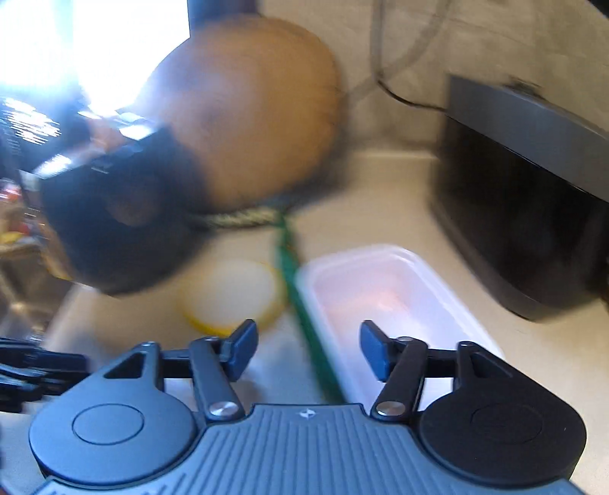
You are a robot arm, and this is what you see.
| camera-to-point (172, 120) distance | 37 centimeters |
| camera-to-point (114, 219) distance | 23 centimeters |
| camera-to-point (538, 358) distance | 22 centimeters |
| camera-to-point (437, 178) distance | 36 centimeters |
| camera-to-point (425, 170) distance | 50 centimeters |
| camera-to-point (380, 152) distance | 50 centimeters |
